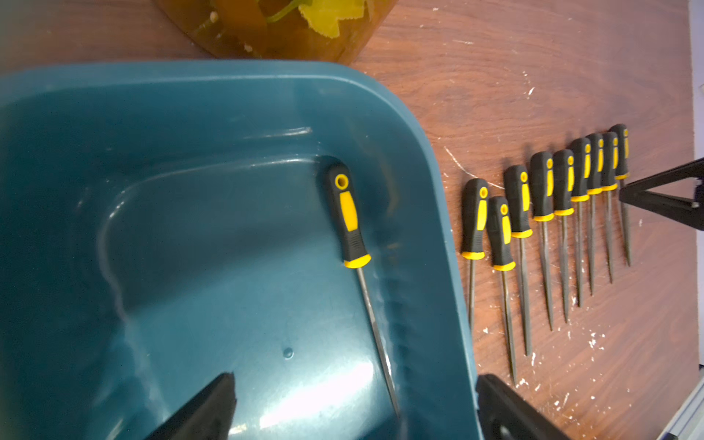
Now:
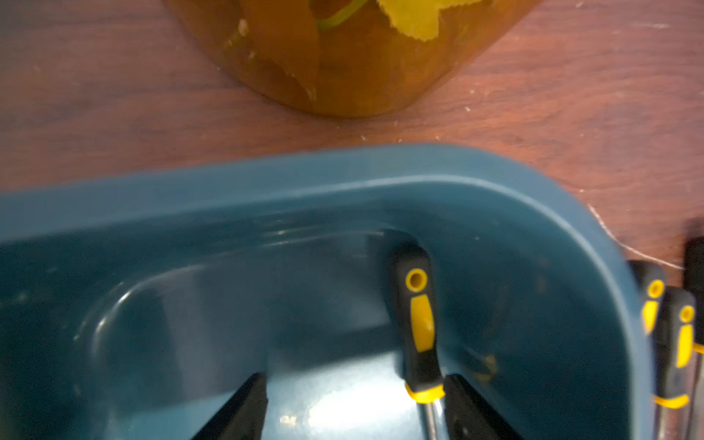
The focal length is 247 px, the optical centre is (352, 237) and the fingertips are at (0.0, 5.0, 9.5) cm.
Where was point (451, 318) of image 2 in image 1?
[367, 214]
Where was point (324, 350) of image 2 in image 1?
[284, 238]
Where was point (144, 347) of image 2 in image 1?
[143, 237]
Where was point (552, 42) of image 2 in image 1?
[409, 46]
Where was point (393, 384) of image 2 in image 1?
[334, 262]
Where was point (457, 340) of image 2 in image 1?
[373, 227]
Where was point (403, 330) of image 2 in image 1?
[337, 218]
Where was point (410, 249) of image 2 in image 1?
[337, 164]
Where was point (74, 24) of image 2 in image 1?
[81, 4]
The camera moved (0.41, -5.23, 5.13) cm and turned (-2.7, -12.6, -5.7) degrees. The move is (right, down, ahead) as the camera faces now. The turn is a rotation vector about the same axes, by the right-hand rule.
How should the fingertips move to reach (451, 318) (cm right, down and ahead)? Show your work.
Same point in image 1: (367, 214)
Lens distortion: small
Without the rotation = (367, 214) rotated by (2.7, 12.6, 5.7) degrees = (426, 205)
Parallax in y = 205 - 318 = -113 px
Pixels from centre = 205 - 237 = -32 px
Depth = (focal length * move down - pixels from centre * move ahead) / parallax = (247 * (-5.23) - (-32) * 5.13) / (-113) = (-1291.81 - (-164.16)) / (-113) = -1127.65 / (-113) = 10.0 cm
Right of the camera ≈ 4.0 cm
Down from the camera ≈ 3.1 cm
From the fingertips = (right, down, depth) - fingertips = (4.0, 3.1, 10.0) - (0.0, 5.0, 9.5) = (4.0, -1.9, 0.5) cm
Between the fingers? maybe
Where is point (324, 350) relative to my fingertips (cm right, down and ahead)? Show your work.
Same point in image 1: (284, 238)
Lens distortion: small
Without the rotation = (284, 238) rotated by (2.7, 12.6, 5.7) degrees = (341, 223)
Parallax in y = 223 - 350 = -127 px
Pixels from centre = 223 - 237 = -14 px
Depth = (focal length * move down - pixels from centre * move ahead) / parallax = (247 * (-5.23) - (-14) * 5.13) / (-127) = (-1291.81 - (-71.82)) / (-127) = -1219.99 / (-127) = 9.6 cm
Right of the camera ≈ -1.1 cm
Down from the camera ≈ 4.1 cm
From the fingertips = (right, down, depth) - fingertips = (-1.1, 4.1, 9.6) - (0.0, 5.0, 9.5) = (-1.1, -0.9, 0.1) cm
Between the fingers? maybe
